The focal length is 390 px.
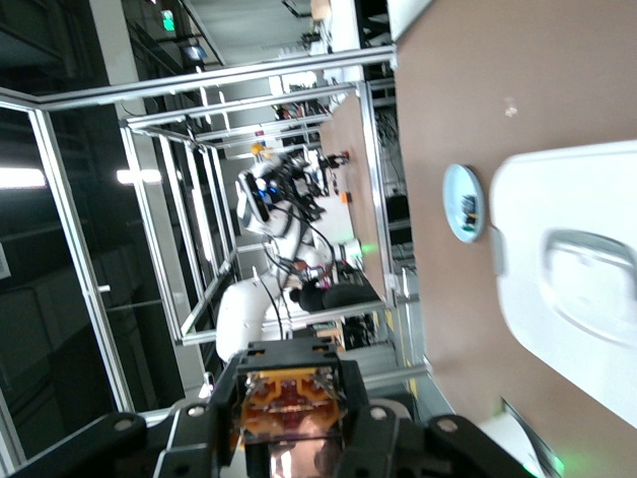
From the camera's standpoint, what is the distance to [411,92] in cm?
118.9

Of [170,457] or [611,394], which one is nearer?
[170,457]

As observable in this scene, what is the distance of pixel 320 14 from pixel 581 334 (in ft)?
9.019

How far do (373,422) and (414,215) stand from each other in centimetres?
131.0

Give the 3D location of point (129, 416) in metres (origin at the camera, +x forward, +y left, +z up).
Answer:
(0.114, 0.055, -0.052)

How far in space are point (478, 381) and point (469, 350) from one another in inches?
3.19

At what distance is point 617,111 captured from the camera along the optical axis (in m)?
0.467

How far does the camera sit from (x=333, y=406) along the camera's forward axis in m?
0.130

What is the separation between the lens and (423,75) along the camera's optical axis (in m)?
1.073

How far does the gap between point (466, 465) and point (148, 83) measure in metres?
1.402

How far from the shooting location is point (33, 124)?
49.21 inches

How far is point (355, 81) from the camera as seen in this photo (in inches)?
78.29

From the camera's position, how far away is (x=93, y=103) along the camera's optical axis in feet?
4.137

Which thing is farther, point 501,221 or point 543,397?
point 543,397

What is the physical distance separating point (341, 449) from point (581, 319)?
1.110 ft

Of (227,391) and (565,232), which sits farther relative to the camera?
(565,232)

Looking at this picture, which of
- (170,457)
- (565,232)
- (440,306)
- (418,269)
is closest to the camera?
(170,457)

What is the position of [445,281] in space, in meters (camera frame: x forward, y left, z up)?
(1.169, -0.380, -0.128)

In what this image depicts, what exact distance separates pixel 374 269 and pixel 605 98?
1925 millimetres

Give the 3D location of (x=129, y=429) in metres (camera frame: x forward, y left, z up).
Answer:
(0.107, 0.052, -0.052)

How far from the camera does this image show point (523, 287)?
45.4cm

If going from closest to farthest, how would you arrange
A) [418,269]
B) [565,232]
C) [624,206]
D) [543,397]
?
[624,206], [565,232], [543,397], [418,269]

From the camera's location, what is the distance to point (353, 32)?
198.4cm
